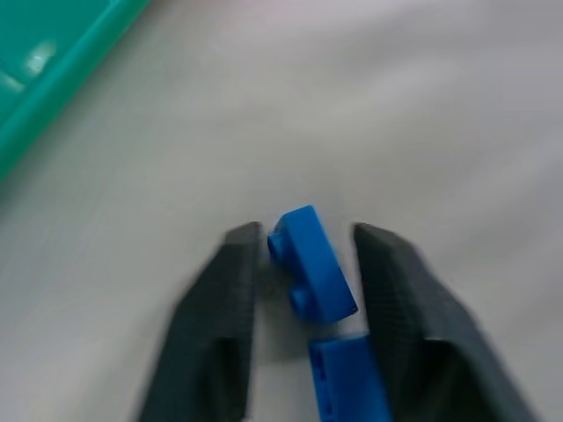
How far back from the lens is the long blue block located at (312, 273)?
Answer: roughly 90 mm
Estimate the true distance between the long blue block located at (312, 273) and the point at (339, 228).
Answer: roughly 29 mm
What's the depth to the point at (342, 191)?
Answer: roughly 118 mm
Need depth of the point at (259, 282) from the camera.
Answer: roughly 106 mm
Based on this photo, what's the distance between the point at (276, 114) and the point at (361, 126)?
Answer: roughly 31 mm
